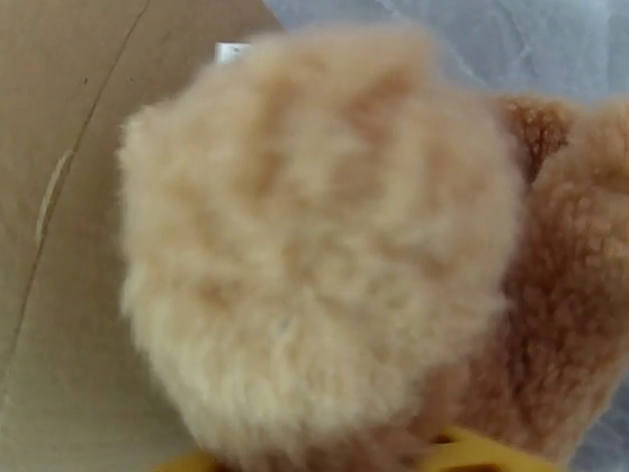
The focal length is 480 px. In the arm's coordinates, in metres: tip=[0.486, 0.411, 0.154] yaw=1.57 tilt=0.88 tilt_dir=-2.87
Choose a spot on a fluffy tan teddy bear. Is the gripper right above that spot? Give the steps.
Fluffy tan teddy bear: pixel (342, 266)
Spot straight below the gripper: (363, 426)
Offset right in the picture ~ 0.008 m, ignoring height (the point only appears left of the landing spot because of the viewpoint)
Offset up in the picture ~ 0.028 m
Picture right, in the arm's axes = (cos(yaw), sin(yaw)) = (cos(1.57), sin(1.57)) = (0.001, 1.000)
Picture up, in the arm's axes = (-sin(yaw), cos(yaw)) = (-1.000, 0.001)
Move = offset right * picture right + offset up * picture up = 0.008 * (0.001, 1.000) + 0.028 * (-1.000, 0.001) = (-0.028, 0.008) m
Goal = tip + move = (0.486, 0.411) + (-0.028, 0.008) = (0.458, 0.419) m
Distance to move = sqrt((-0.028)**2 + 0.008**2) = 0.029 m
Lined up (within 0.02 m)? 0.029 >= 0.02, so no
